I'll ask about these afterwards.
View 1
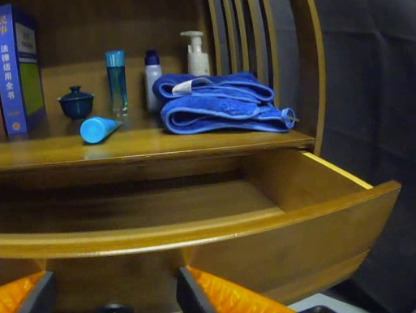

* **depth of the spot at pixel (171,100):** 0.34m.
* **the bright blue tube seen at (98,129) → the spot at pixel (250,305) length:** 0.27m.
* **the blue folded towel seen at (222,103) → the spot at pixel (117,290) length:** 0.27m.
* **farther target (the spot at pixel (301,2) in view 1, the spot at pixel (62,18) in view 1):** The spot at pixel (62,18) in view 1.
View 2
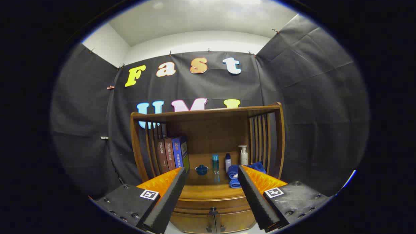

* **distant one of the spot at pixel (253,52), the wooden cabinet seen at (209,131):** The spot at pixel (253,52).
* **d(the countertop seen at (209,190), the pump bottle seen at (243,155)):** 0.30m.
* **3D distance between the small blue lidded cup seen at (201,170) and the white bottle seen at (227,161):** 0.15m.
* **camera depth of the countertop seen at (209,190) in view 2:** 0.37m.
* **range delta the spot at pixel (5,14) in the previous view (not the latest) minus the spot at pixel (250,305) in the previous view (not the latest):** 0.18m.
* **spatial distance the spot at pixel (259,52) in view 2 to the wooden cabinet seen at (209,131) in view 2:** 1.58m.
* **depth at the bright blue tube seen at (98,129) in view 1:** 0.29m.
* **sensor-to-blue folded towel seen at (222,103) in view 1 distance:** 0.33m.
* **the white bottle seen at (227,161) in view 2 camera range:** 0.55m.
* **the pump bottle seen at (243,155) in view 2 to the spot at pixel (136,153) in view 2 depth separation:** 0.24m.
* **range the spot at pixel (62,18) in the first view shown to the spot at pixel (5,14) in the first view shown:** 0.19m.
